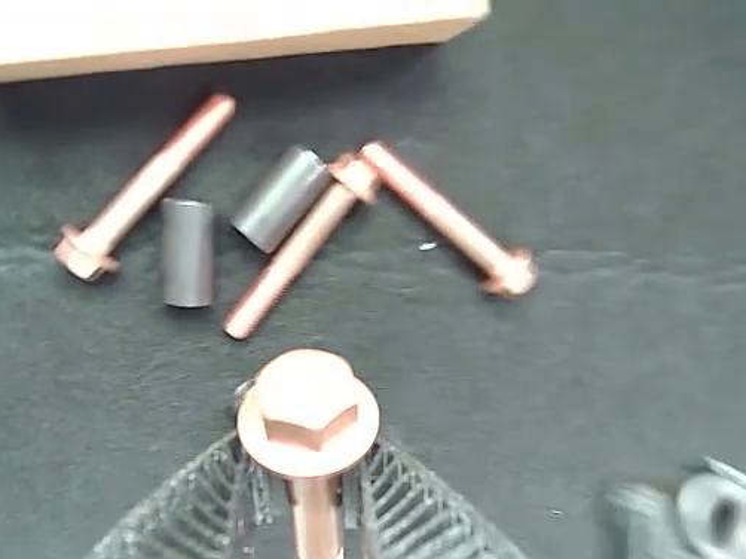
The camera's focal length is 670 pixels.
Would the grey metal sleeve at <187, 219> go between two walls 2.6 centimeters apart?
Answer: yes
What size is the grey metal sleeve at <187, 219> along its longest edge?
Answer: approx. 3.3 centimeters
Work out how far the copper hex-head bolt at <355, 179> is from the grey metal sleeve at <187, 219>.
Answer: approx. 5.4 centimeters
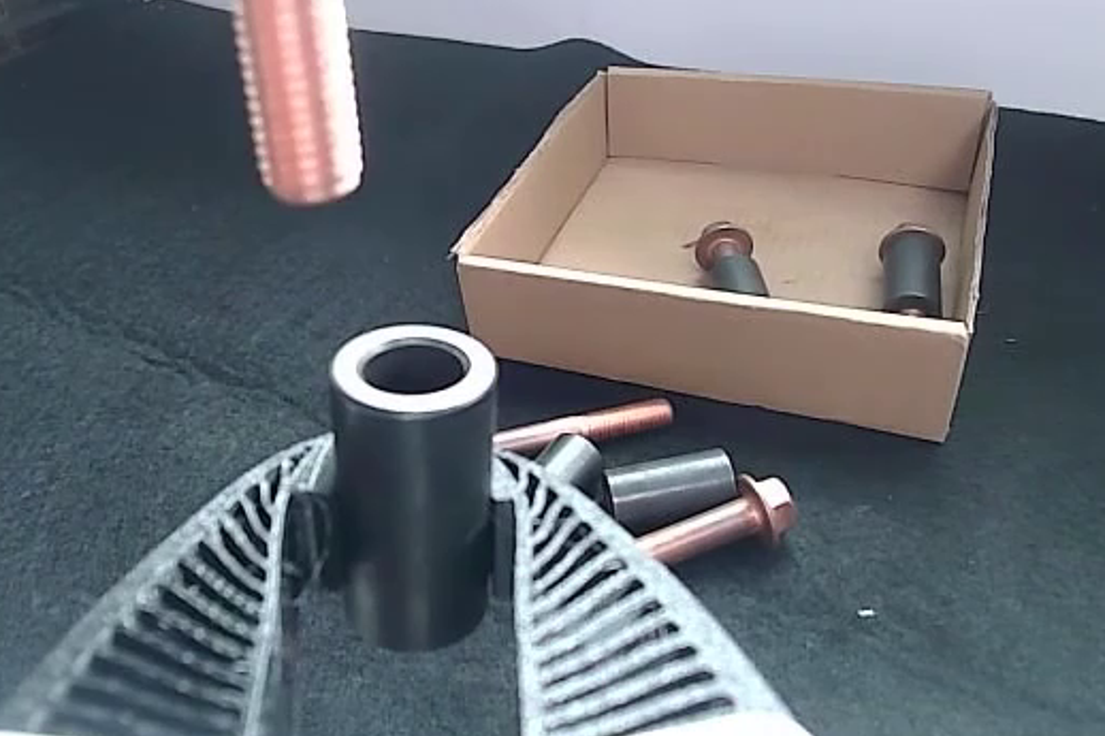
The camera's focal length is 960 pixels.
What size is the dark metal sleeve at <412, 604> along its longest edge?
Answer: approx. 4.2 centimeters
Work out how far the cardboard box at <579, 274> is from the dark metal sleeve at <412, 604>.
Answer: approx. 18.9 centimeters
